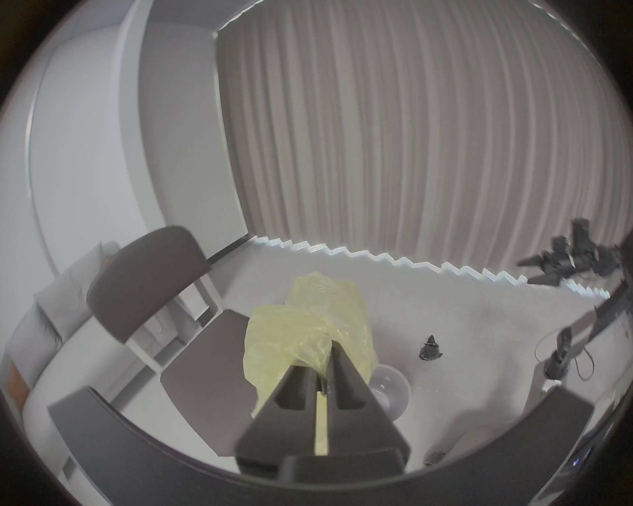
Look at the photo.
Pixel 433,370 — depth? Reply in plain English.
From the viewpoint of this photo, pixel 433,370 is 65.3 cm away.

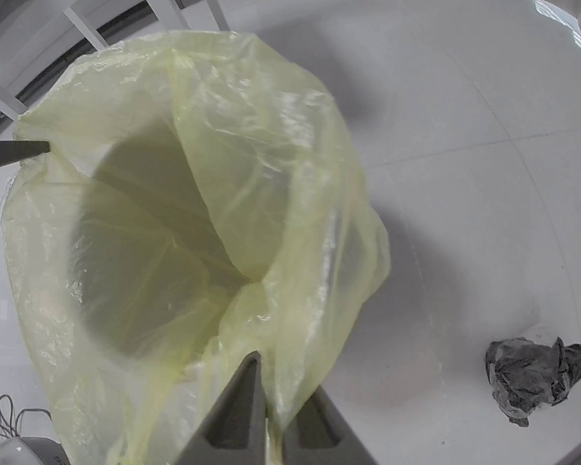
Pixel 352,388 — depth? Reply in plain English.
From the viewpoint of this photo, pixel 352,388 is 31.0 cm away.

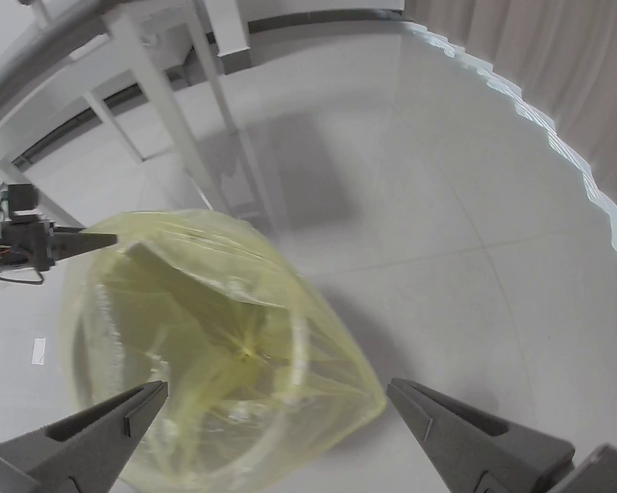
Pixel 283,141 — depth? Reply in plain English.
From the viewpoint of this photo, pixel 283,141 is 62.8 cm away.

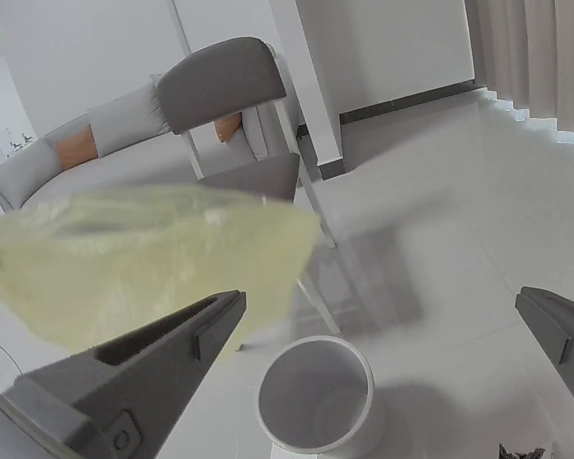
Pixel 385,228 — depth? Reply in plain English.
From the viewpoint of this photo, pixel 385,228 is 110.8 cm away.

